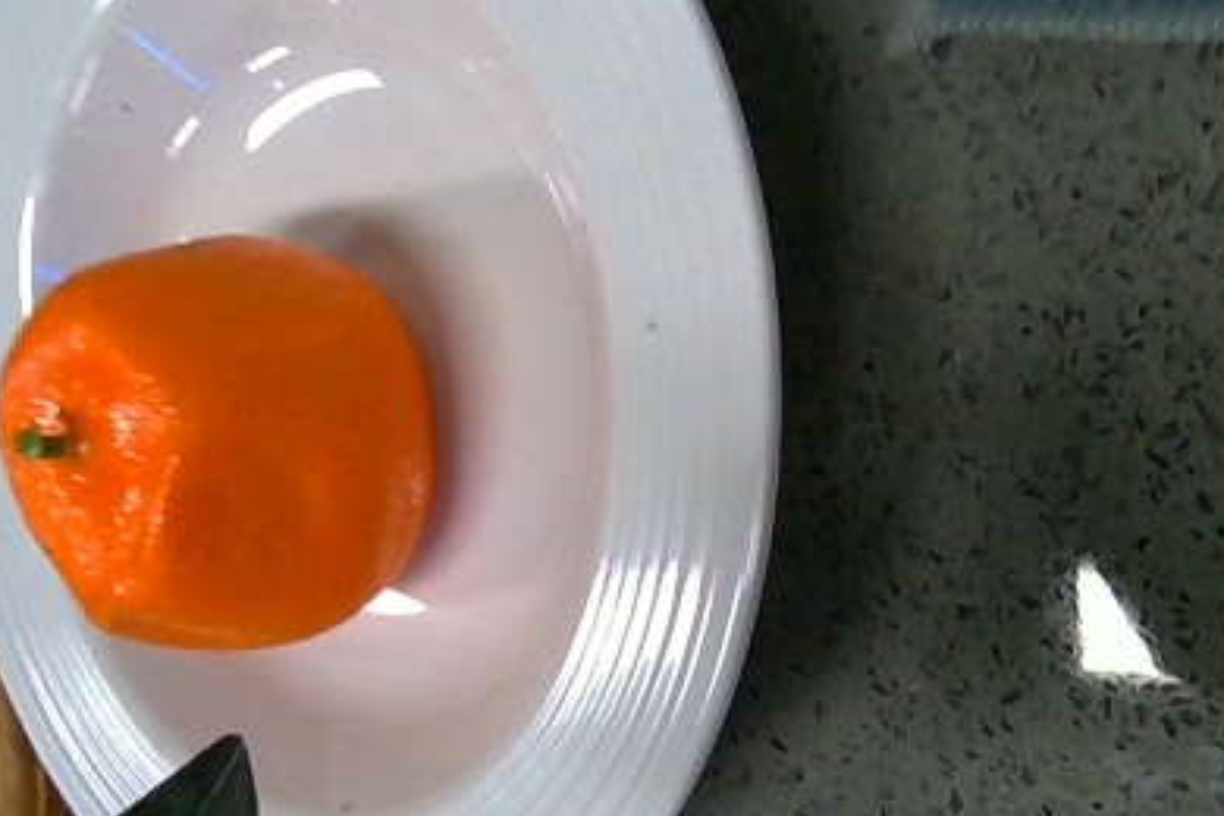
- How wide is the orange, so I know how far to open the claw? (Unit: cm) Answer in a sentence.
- In reality, the orange is 7.1 cm wide.
